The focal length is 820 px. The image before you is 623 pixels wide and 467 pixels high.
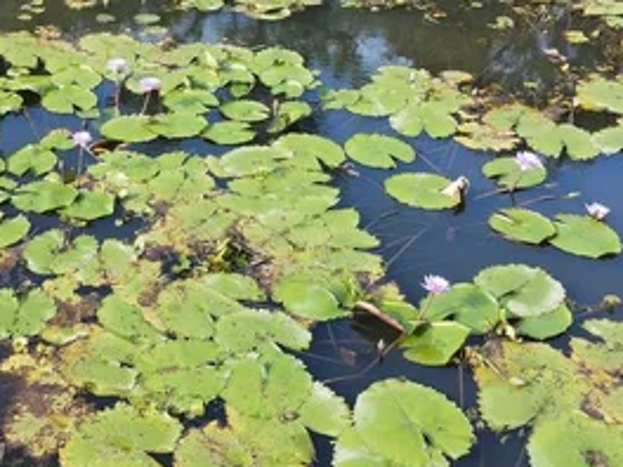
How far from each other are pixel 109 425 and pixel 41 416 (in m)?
0.22

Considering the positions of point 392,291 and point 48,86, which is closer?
point 392,291

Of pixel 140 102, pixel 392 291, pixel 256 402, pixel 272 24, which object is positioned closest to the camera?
pixel 256 402

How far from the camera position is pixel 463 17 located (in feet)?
16.7

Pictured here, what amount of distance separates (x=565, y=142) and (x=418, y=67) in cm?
100

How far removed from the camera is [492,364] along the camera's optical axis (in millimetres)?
2699

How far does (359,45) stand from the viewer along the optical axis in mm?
4719

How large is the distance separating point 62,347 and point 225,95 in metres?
1.90

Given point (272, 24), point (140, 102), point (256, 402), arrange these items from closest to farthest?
point (256, 402)
point (140, 102)
point (272, 24)

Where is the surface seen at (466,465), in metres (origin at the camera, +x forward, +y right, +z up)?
(2.40, 0.42, -0.64)

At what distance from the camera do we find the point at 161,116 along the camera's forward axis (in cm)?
378

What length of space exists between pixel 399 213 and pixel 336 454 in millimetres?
1312

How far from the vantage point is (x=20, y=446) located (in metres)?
2.28

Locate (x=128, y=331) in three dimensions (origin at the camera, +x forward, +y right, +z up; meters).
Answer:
(2.63, -0.60, -0.32)

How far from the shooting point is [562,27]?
5.02 meters

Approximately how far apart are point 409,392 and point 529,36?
9.97ft

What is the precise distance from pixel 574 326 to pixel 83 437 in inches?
65.3

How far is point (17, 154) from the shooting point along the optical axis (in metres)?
3.44

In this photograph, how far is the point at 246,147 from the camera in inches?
141

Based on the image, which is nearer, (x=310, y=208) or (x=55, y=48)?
(x=310, y=208)

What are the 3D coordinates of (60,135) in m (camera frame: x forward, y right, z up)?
(3.59, -1.14, 0.45)

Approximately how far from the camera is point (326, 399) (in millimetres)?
2467
